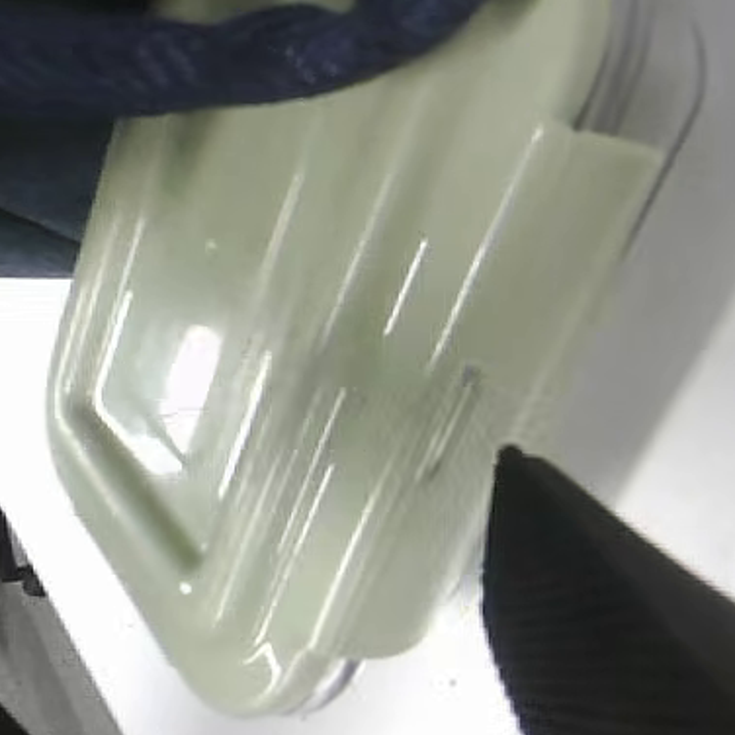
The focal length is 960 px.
> How far should you strafe to line up with the box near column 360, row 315, in meters? A rough figure will do. Return JSON. Positive means right.
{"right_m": 0.02}
